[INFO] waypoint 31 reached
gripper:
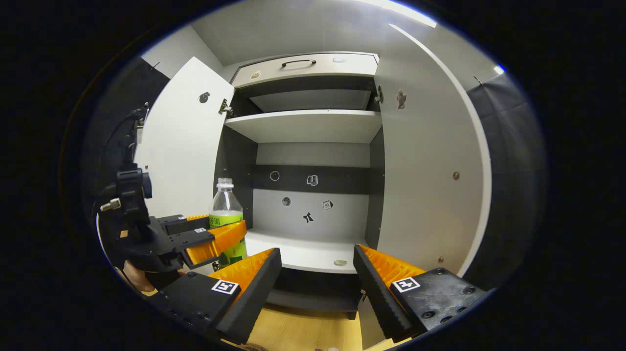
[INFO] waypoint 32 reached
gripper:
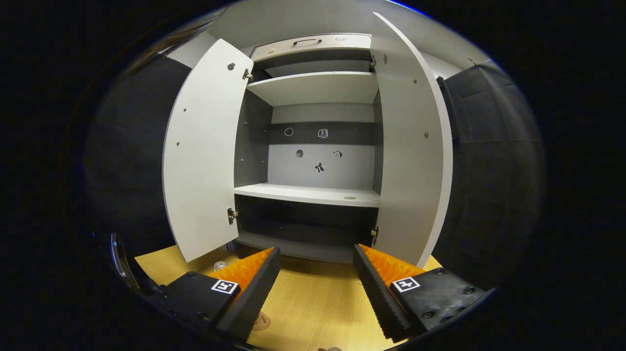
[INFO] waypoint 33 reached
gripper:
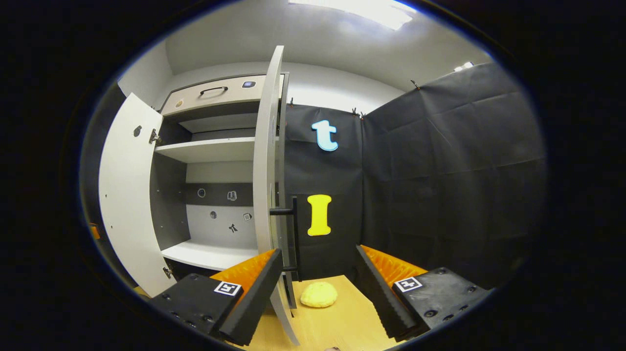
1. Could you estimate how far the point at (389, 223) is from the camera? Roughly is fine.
approx. 926 mm
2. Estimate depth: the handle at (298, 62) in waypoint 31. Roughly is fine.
approx. 391 mm
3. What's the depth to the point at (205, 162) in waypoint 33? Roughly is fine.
approx. 603 mm
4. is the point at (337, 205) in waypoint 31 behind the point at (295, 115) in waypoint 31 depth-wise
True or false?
true
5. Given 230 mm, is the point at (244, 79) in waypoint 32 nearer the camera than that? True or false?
false
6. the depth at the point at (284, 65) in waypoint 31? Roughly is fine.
approx. 390 mm
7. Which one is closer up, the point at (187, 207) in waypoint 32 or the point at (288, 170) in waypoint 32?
the point at (187, 207) in waypoint 32
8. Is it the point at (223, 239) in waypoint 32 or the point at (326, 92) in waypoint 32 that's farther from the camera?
the point at (326, 92) in waypoint 32
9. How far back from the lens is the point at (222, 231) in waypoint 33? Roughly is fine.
approx. 588 mm
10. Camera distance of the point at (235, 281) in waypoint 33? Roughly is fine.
approx. 75 mm
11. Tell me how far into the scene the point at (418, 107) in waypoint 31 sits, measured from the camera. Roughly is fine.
approx. 159 mm
